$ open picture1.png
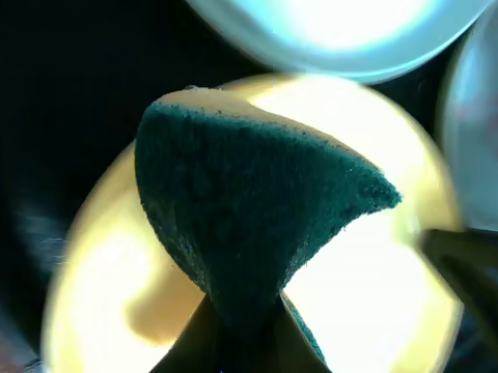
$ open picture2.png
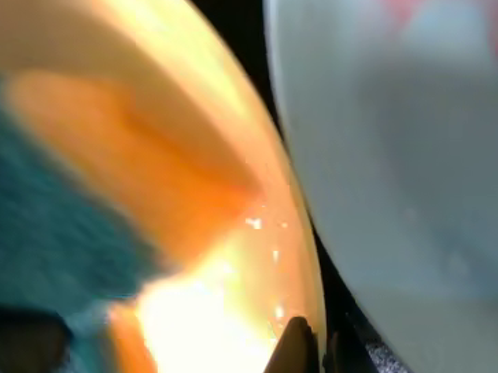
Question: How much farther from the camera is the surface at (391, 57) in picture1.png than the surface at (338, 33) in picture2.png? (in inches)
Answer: 2.2

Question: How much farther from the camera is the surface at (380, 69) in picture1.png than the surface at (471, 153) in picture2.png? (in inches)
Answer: 2.4

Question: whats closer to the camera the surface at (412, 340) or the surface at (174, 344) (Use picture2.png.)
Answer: surface at (412, 340)

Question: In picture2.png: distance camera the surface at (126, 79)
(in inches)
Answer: 4.2

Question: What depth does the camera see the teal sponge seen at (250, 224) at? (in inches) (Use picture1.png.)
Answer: 2.7

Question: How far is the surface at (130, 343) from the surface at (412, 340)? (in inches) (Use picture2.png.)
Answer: 2.7

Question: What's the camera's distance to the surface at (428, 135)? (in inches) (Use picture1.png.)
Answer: 6.7

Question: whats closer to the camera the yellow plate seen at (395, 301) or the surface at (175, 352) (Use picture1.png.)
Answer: surface at (175, 352)

